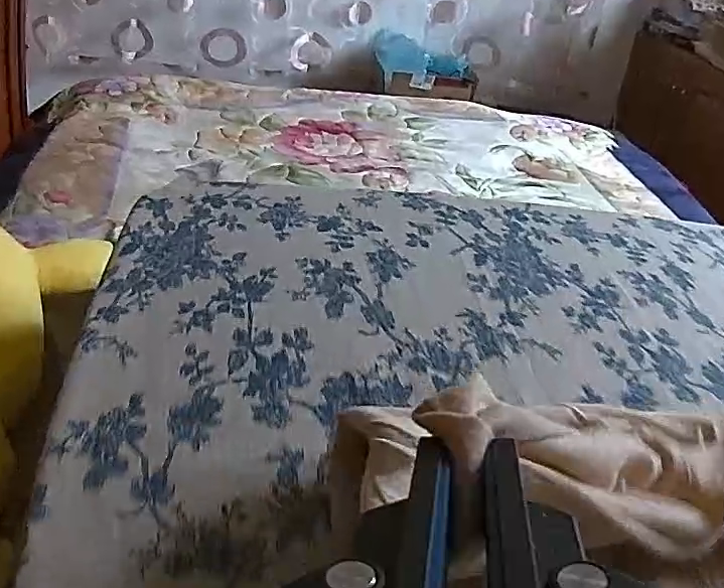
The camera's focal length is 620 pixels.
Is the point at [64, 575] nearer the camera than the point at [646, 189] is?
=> yes
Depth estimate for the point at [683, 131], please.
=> 187.1 centimeters
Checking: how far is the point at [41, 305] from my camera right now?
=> 55.2 centimeters
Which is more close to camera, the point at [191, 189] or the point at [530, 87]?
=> the point at [191, 189]
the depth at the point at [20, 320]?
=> 50.0 centimeters
